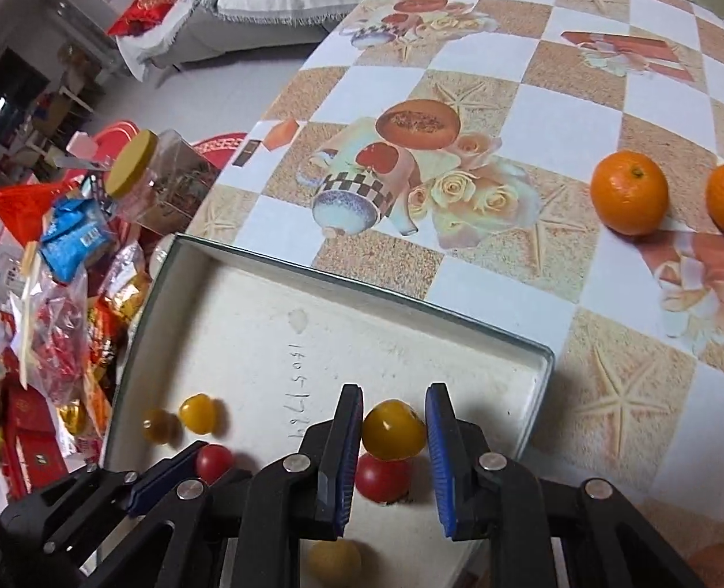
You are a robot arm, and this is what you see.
Compute the norm of the vector from the spot at <551, 453> to the spot at <534, 337>. (Unit: centimeters) A rough figure will do. Answer: approximately 5 centimeters
Which is more close to camera, the spot at <551, 453> or the spot at <422, 83>? Answer: the spot at <551, 453>
So which is further, the spot at <649, 219> or the spot at <457, 61>? Answer: the spot at <457, 61>
Check if the spot at <139, 551> is closer to camera than the spot at <308, 388>. Answer: yes
Along the viewing direction, how far away is the spot at <534, 337> (centimeters)? A rough figure will do. Answer: approximately 14 centimeters
